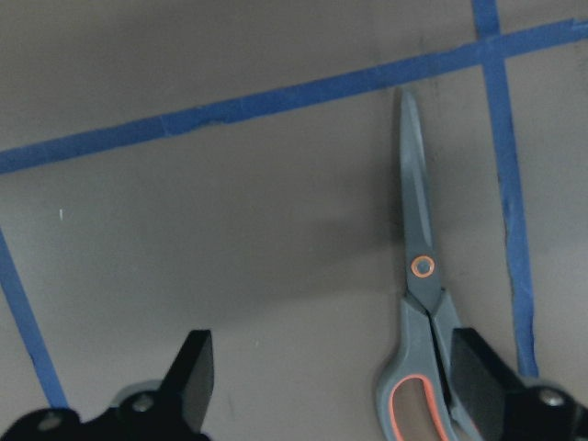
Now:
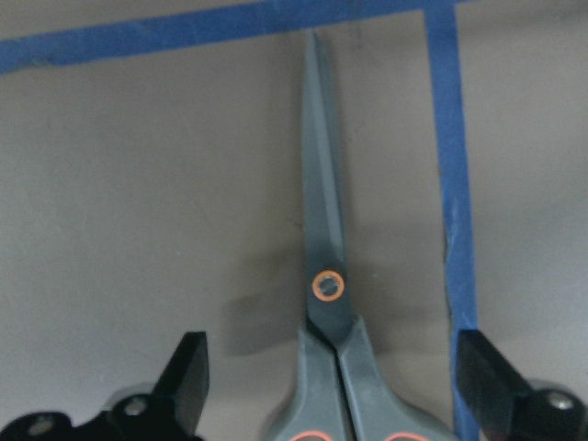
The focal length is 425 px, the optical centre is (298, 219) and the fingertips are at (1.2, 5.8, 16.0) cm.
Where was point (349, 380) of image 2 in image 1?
[440, 335]
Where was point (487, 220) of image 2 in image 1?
[536, 211]
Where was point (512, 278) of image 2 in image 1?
[558, 254]
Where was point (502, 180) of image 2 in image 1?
[545, 182]
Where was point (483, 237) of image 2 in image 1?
[534, 224]
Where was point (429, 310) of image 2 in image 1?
[496, 280]
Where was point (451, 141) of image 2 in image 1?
[506, 156]
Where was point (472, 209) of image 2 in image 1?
[524, 204]
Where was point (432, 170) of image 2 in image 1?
[493, 177]
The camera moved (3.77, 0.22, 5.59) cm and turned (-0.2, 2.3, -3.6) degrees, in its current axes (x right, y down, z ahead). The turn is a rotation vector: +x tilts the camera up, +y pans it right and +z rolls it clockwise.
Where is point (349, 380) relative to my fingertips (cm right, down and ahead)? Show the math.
Same point in image 1: (440, 335)
Lens distortion: small
Corrected for the turn = (440, 335) rotated by (0.2, -2.3, 3.6) degrees = (414, 340)
Parallax in x = 414 - 349 = 65 px
Pixels from centre = 414 - 298 = 116 px
Depth = (focal length · move right - pixels from centre · move ahead) / parallax = (425 · 3.77 - 116 · 5.59) / 65 = (1602.25 - 648.44) / 65 = 953.81 / 65 = 14.7 cm
Right of the camera = (x - centre x) · depth / focal length = (349 - 298) · 14.7 / 425 = 1.8 cm
Down from the camera = (y - centre y) · depth / focal length = (380 - 219) · 14.7 / 425 = 5.6 cm
Offset = (right, down, depth) - fingertips = (1.8, 5.6, 14.7) - (1.2, 5.8, 16.0) = (0.6, -0.2, -1.3) cm
Would closing now pinch that exact spot? yes
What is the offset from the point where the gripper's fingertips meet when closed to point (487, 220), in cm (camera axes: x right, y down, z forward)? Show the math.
Same point in image 1: (536, 211)
Lens distortion: small
Corrected for the turn = (536, 211) rotated by (0.2, -2.3, 3.6) degrees = (514, 224)
Parallax in x = 514 - 487 = 27 px
Pixels from centre = 514 - 298 = 216 px
Depth = (focal length · move right - pixels from centre · move ahead) / parallax = (425 · 3.77 - 216 · 5.59) / 27 = (1602.25 - 1207.44) / 27 = 394.81 / 27 = 14.6 cm
Right of the camera = (x - centre x) · depth / focal length = (487 - 298) · 14.6 / 425 = 6.5 cm
Down from the camera = (y - centre y) · depth / focal length = (220 - 219) · 14.6 / 425 = 0.0 cm
Offset = (right, down, depth) - fingertips = (6.5, 0.0, 14.6) - (1.2, 5.8, 16.0) = (5.3, -5.8, -1.4) cm
Would closing now pinch that exact spot? no
